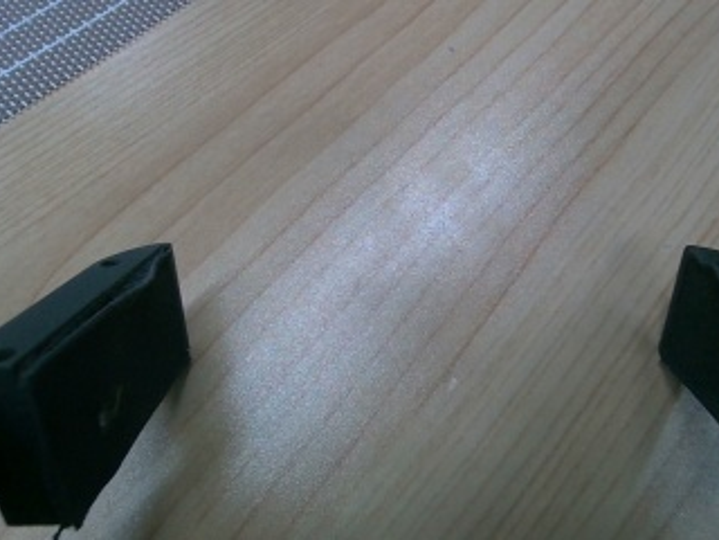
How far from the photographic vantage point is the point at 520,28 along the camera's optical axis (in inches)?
5.06

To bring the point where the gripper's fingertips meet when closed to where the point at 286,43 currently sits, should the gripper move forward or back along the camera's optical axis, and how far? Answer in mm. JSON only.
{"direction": "forward", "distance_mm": 19}

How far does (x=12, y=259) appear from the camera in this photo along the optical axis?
0.109 metres

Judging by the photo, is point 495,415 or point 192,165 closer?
point 495,415

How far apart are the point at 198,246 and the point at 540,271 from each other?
0.074m

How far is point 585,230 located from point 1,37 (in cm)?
15.6

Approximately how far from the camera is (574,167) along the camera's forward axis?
0.364ft

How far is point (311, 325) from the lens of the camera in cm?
10.0

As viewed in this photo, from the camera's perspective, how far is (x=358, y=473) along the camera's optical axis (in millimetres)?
88

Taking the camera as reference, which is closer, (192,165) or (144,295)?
(144,295)

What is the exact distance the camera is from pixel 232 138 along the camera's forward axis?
0.119m

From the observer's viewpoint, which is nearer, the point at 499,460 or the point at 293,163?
the point at 499,460

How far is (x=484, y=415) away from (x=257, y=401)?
0.043 meters

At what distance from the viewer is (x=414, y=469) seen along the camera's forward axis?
88 millimetres

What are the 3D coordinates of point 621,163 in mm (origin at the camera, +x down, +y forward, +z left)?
(-25, 111, -62)

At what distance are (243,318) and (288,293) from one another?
0.010m

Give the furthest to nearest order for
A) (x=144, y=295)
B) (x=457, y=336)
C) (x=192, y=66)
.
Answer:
(x=192, y=66) > (x=457, y=336) > (x=144, y=295)

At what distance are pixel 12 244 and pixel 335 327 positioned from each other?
0.073m

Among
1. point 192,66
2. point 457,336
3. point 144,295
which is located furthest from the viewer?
point 192,66

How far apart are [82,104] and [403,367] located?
10.2 centimetres

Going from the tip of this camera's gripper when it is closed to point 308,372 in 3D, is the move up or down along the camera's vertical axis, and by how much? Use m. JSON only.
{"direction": "down", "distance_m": 0.018}

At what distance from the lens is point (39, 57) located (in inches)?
5.14

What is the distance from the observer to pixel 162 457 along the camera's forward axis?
9.2 centimetres

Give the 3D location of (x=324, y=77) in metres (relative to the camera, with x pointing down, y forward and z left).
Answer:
(-0.049, 0.125, 0.009)

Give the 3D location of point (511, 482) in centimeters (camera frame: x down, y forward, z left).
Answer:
(3.8, 8.6, -2.8)

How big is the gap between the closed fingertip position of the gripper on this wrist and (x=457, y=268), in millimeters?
9

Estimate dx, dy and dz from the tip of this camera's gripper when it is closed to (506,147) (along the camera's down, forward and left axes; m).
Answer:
(-0.031, 0.003, -0.017)
